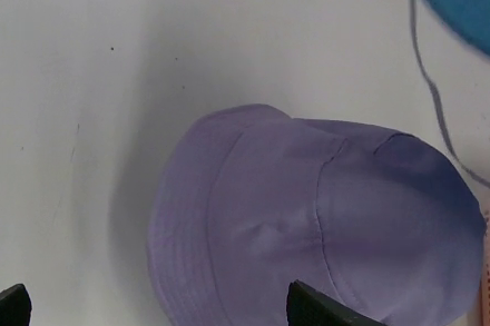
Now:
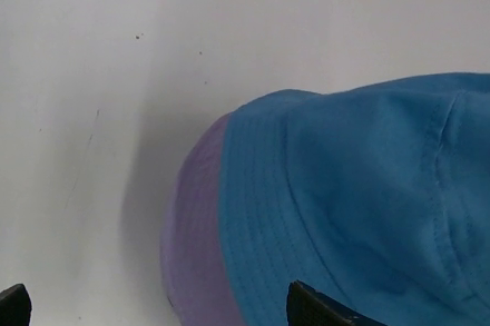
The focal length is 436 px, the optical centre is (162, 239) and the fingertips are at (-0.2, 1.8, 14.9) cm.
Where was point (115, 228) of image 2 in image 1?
[104, 239]
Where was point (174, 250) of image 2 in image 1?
[160, 257]
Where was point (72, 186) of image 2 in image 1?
[59, 200]
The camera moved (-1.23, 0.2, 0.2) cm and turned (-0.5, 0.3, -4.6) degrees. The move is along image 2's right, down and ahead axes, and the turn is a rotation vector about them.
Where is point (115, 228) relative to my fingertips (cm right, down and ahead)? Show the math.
Same point in image 1: (104, 239)
Lens distortion: small
Without the rotation = (104, 239) rotated by (0.5, -0.3, 4.6) degrees = (102, 230)
Parallax in x = 102 - 115 = -13 px
Pixels from centre = 102 - 162 = -60 px
Depth = (focal length × move right - pixels from centre × move ahead) / parallax = (436 × (-1.23) - (-60) × 0.2) / (-13) = (-536.28 - (-12)) / (-13) = -524.28 / (-13) = 40.3 cm
Right of the camera = (x - centre x) × depth / focal length = (115 - 162) × 40.3 / 436 = -4.3 cm
Down from the camera = (y - centre y) × depth / focal length = (228 - 239) × 40.3 / 436 = -1.0 cm
Offset = (right, down, depth) - fingertips = (-4.3, -1.0, 40.3) - (-0.2, 1.8, 14.9) = (-4.1, -2.8, 25.4) cm
Between the fingers? no
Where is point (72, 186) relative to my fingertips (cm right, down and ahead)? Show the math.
Same point in image 1: (59, 200)
Lens distortion: small, but the point shifts too little to triangulate reliably
Depth ≈ 39.0 cm
Right of the camera = (x - centre x) × depth / focal length = (72 - 162) × 39.0 / 436 = -8.1 cm
Down from the camera = (y - centre y) × depth / focal length = (186 - 239) × 39.0 / 436 = -4.7 cm
Offset = (right, down, depth) - fingertips = (-8.1, -4.7, 39.0) - (-0.2, 1.8, 14.9) = (-7.9, -6.5, 24.1) cm
Between the fingers? no
